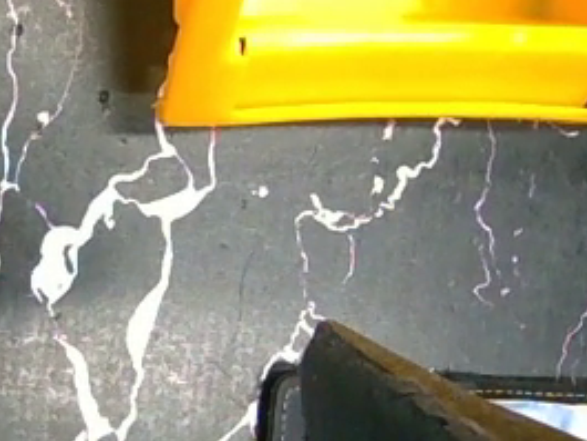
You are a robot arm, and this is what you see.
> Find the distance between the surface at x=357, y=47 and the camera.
21.3cm.
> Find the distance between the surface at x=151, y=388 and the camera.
25.7cm.
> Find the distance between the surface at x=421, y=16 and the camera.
26.5cm.
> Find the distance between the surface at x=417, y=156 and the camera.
27.5cm.
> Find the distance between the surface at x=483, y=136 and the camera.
28.1cm.
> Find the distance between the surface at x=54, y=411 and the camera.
24.8cm.
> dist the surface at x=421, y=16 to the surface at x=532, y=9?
3.0cm.
